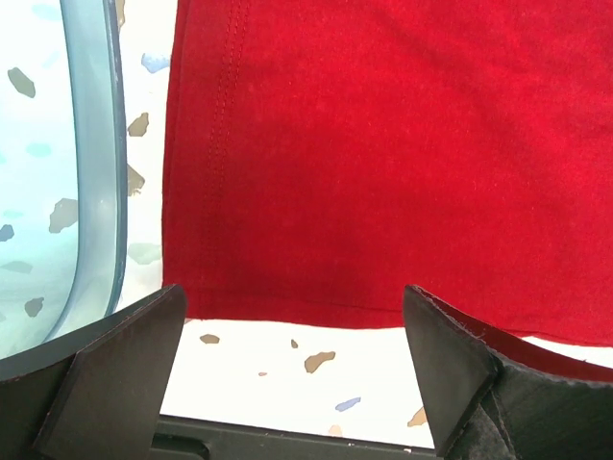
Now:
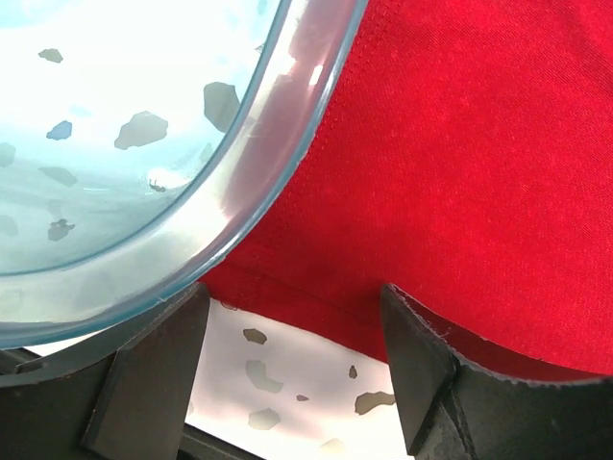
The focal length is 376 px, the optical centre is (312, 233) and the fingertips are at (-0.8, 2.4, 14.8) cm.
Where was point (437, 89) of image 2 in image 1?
[295, 105]
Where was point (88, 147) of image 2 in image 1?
[31, 239]
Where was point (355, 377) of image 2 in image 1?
[298, 347]
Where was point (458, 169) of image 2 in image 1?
[334, 163]
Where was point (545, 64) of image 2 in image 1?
[375, 58]
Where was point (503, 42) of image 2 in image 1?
[336, 51]
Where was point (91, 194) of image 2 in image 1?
[47, 273]
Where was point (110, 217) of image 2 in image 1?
[67, 285]
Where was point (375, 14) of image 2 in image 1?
[223, 65]
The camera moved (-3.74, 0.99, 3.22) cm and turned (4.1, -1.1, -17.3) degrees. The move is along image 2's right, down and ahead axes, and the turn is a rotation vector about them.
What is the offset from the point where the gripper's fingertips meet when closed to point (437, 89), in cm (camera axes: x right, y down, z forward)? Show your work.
In image 1: (295, 105)
Lens distortion: small
Without the rotation = (295, 105) rotated by (-4.1, 1.1, 17.3) degrees = (336, 136)
Shift in x = 336 − 437 = -101 px
Pixels from centre = 336 − 312 = 24 px
Depth = (focal length × move right − pixels from centre × move ahead) ÷ shift = (376 × (-3.74) − 24 × 3.22) ÷ (-101) = (-1406.24 − 77.28) ÷ (-101) = -1483.52 ÷ (-101) = 14.7 cm
Right of the camera = (x − centre x) × depth ÷ focal length = (437 − 312) × 14.7 ÷ 376 = 4.9 cm
Down from the camera = (y − centre y) × depth ÷ focal length = (89 − 233) × 14.7 ÷ 376 = -5.6 cm
Offset = (right, down, depth) − fingertips = (4.9, -5.6, 14.7) − (-0.8, 2.4, 14.8) = (5.7, -8.0, -0.1) cm
Between the fingers? no
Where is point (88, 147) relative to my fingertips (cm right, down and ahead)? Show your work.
In image 1: (31, 239)
Lens distortion: small
Without the rotation = (31, 239) rotated by (-4.1, 1.1, 17.3) degrees = (50, 184)
Shift in x = 50 − 88 = -38 px
Pixels from centre = 50 − 312 = -262 px
Depth = (focal length × move right − pixels from centre × move ahead) ÷ shift = (376 × (-3.74) − (-262) × 3.22) ÷ (-38) = (-1406.24 − (-843.64)) ÷ (-38) = -562.6 ÷ (-38) = 14.8 cm
Right of the camera = (x − centre x) × depth ÷ focal length = (88 − 312) × 14.8 ÷ 376 = -8.8 cm
Down from the camera = (y − centre y) × depth ÷ focal length = (147 − 233) × 14.8 ÷ 376 = -3.4 cm
Offset = (right, down, depth) − fingertips = (-8.8, -3.4, 14.8) − (-0.8, 2.4, 14.8) = (-8.0, -5.8, 0.0) cm
Between the fingers? no
